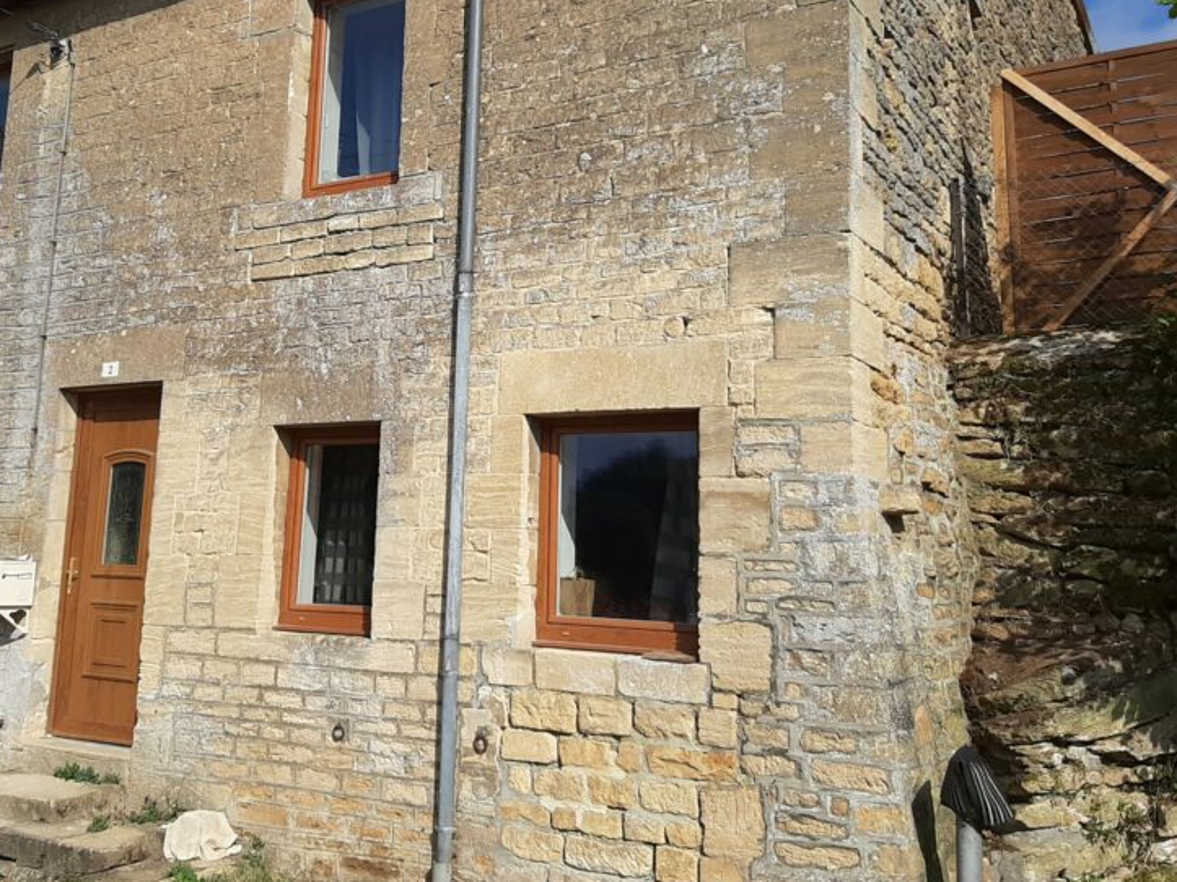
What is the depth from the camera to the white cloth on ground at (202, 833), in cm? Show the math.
Edge pixels: (162, 846), (241, 846)
Real size across the view: about 38.5 cm
Size in pixels = 241 - 162 = 79 px
Focal length: about 1290 px
Distance = focal length * real size / size in pixels = 1290 * 38.5 / 79 = 628.7 cm
